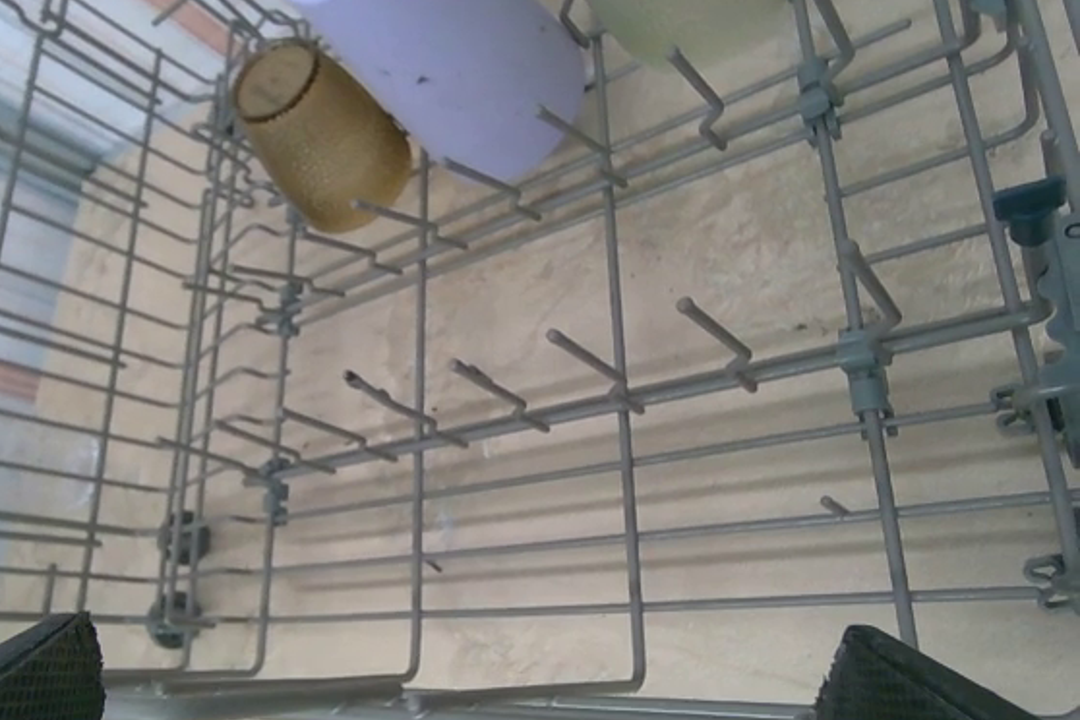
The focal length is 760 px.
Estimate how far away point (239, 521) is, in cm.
45.1
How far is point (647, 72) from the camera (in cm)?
38.4
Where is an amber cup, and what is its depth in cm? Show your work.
Pixel: (322, 134)
Edge pixels: (250, 57), (380, 205)
Span in the image = √((380 - 250)² + (205 - 57)²) = 197 px
True span ≈ 9.5 cm
Depth = focal length × true span / span in the image = 760 × 9.5 / 197 = 36.6 cm
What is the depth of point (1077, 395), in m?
0.21
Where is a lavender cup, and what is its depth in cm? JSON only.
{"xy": [444, 51], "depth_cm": 29.5}
